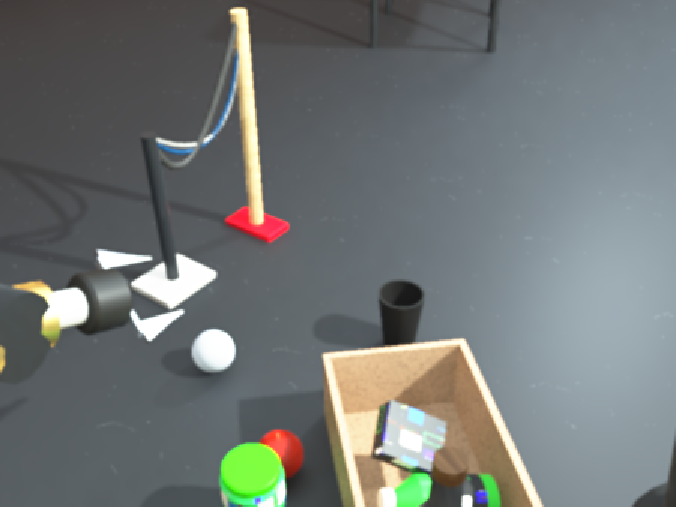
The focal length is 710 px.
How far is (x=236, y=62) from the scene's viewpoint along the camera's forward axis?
125.1 cm

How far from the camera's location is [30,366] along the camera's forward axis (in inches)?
29.41

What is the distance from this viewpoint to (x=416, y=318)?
1122 millimetres

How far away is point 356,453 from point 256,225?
60.3 cm

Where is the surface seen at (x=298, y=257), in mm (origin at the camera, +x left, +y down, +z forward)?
(78, 7, 1382)

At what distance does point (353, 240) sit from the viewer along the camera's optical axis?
4.683 ft

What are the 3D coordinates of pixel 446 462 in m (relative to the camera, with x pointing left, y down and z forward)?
(-0.092, 0.179, 0.611)

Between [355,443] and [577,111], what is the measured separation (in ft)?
4.19

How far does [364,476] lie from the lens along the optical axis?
0.96m

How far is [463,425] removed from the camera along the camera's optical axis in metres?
1.02

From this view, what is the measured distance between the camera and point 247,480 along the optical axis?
83.0cm

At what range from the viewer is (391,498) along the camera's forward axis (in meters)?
0.85

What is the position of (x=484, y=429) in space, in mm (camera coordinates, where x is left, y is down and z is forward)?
(-189, 228, 930)

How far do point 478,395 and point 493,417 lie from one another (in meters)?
0.05

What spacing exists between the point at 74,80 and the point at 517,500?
1.90 metres

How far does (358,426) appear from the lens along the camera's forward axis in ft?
3.37
